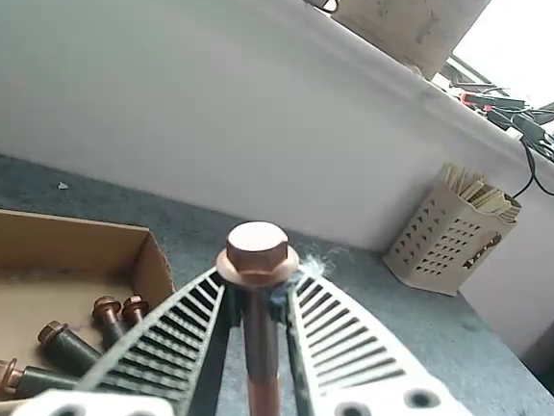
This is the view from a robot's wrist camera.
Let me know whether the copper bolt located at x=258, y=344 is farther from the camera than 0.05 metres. yes
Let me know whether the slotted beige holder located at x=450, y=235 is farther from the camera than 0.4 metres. yes
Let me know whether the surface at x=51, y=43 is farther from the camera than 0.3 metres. yes
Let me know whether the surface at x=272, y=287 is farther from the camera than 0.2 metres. no
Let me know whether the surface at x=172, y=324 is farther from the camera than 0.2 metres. no
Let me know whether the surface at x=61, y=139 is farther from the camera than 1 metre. no
